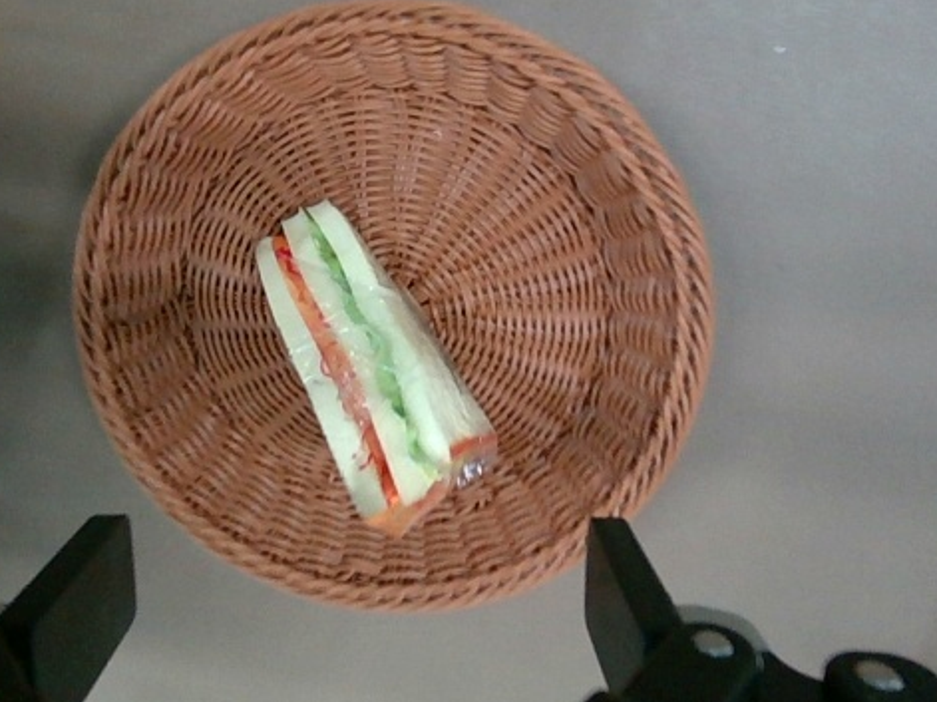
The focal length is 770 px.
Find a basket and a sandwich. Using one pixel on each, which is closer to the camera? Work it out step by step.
Basket: pixel (504, 181), depth ~ 36.9 cm
Sandwich: pixel (406, 430), depth ~ 29.9 cm
Depths: 29.9 < 36.9
Closer to the camera: sandwich
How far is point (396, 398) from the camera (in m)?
0.309
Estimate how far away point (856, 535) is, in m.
0.420
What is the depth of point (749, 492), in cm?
41.8
